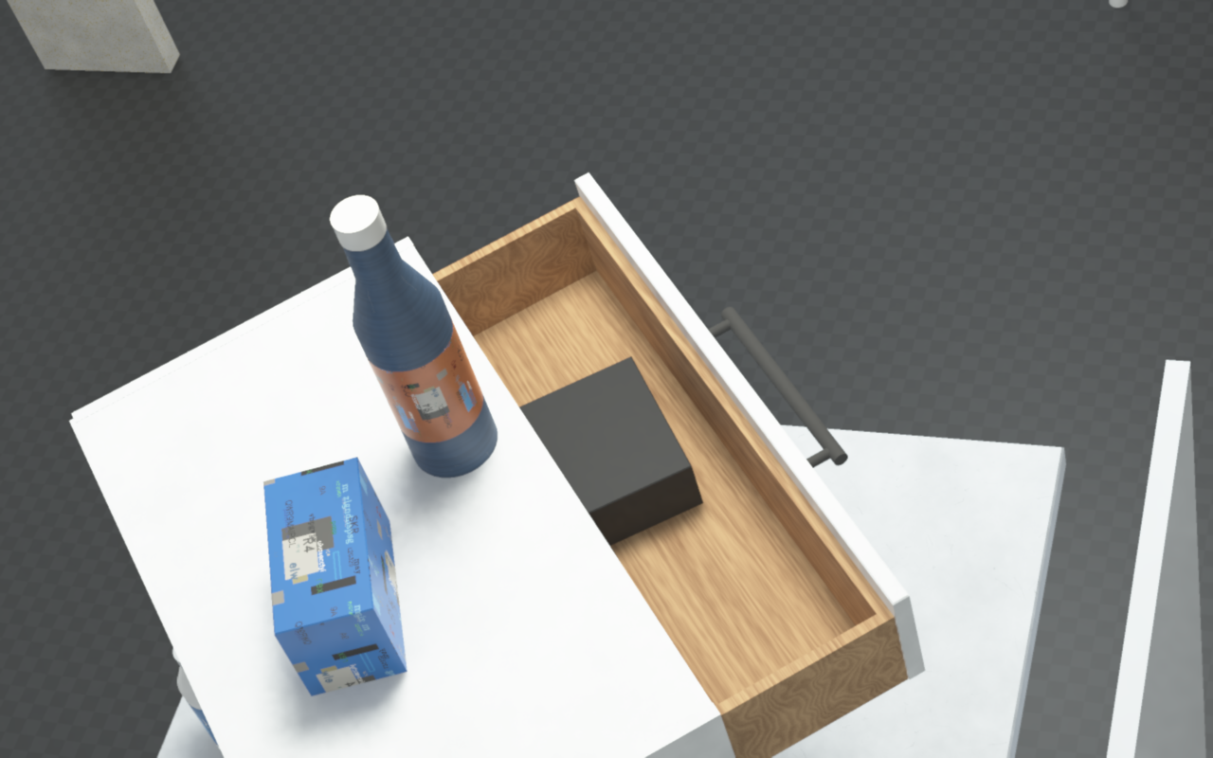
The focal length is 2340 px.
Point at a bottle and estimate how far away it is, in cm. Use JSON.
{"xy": [413, 349], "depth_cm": 146.3}
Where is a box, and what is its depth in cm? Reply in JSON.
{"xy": [616, 450], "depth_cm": 162.1}
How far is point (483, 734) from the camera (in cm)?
143.4
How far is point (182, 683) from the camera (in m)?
2.03
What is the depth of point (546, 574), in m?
1.50
